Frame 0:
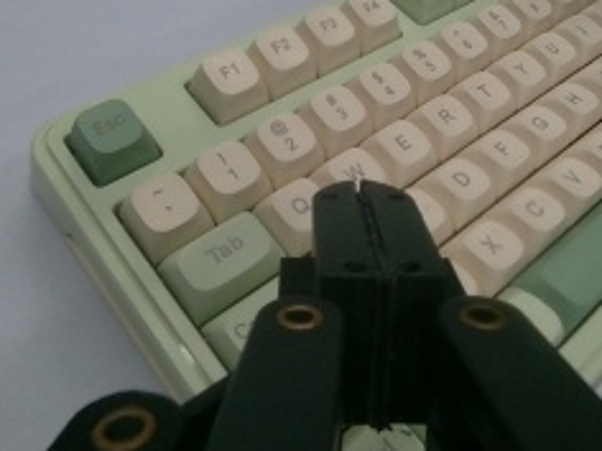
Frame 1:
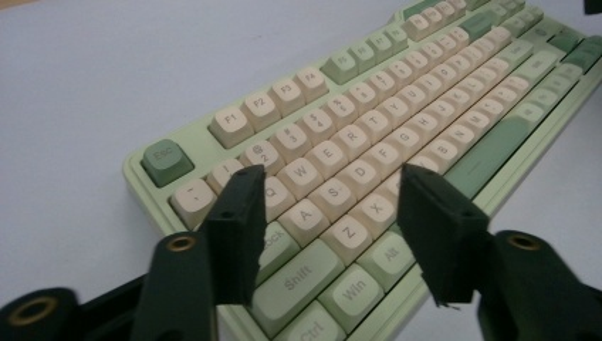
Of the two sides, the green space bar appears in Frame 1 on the right.
